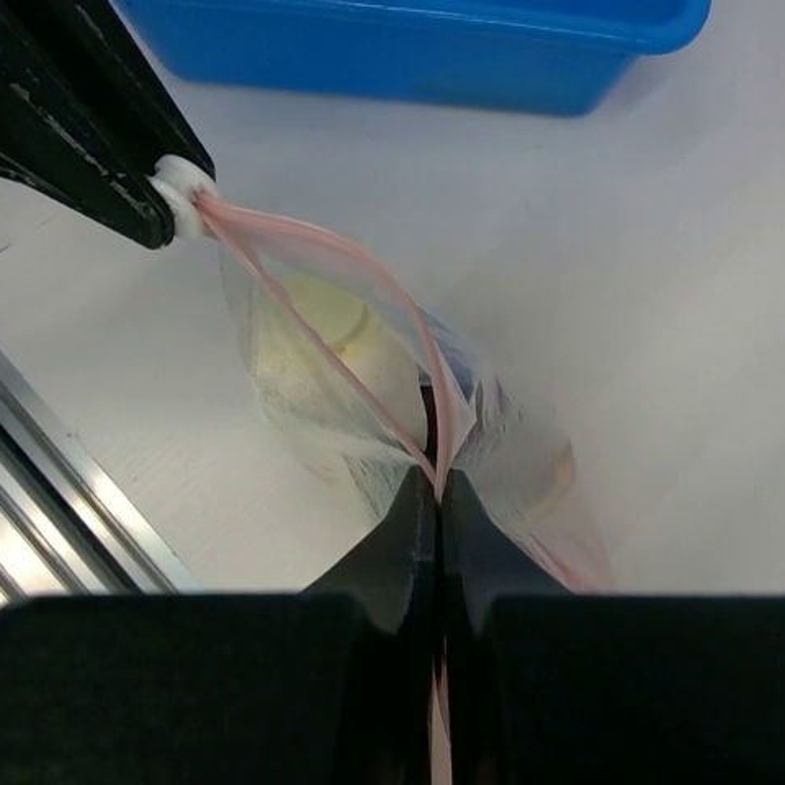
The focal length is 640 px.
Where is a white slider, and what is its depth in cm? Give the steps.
Location: (179, 177)
Edges: (167, 204), (213, 181)
Apparent size = √((213 - 167)² + (204 - 181)²) = 51 px
Actual size ≈ 1.0 cm
Distance = focal length × actual size / apparent size = 640 × 1.0 / 51 = 12.5 cm
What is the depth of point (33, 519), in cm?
41.1
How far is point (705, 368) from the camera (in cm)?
47.7
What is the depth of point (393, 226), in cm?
47.0
